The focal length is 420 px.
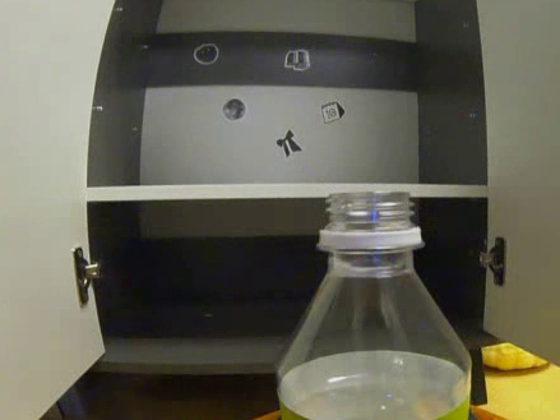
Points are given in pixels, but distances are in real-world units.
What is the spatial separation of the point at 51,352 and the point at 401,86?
0.725 metres

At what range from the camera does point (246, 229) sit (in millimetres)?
655

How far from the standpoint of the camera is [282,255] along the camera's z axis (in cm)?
66.1

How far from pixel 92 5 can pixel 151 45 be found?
0.331 metres

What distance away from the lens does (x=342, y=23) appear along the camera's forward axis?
2.326 feet

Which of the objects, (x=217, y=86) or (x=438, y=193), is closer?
(x=438, y=193)

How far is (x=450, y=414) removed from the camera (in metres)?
0.093

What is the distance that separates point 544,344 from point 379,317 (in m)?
0.335

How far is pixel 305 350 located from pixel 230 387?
0.537 metres

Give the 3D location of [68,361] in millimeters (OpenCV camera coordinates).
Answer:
(-207, 153, 321)

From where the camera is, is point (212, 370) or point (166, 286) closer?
point (212, 370)

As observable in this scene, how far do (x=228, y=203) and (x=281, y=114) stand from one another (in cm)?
20.5

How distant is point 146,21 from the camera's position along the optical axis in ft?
2.004

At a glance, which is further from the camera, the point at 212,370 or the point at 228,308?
the point at 228,308

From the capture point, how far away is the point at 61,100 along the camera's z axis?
13.28 inches

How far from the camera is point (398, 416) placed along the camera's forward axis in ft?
0.299

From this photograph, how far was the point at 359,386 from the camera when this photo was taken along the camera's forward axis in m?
0.099

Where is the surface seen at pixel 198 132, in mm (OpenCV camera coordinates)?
(-148, -153, 700)

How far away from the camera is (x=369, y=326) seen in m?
0.107

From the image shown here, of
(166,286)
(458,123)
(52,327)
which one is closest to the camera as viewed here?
(52,327)

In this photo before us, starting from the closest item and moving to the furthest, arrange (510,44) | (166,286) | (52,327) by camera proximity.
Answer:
(52,327) → (510,44) → (166,286)

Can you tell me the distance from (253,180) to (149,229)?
201 mm

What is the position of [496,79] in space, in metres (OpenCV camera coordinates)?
(0.252, -0.184, 0.418)
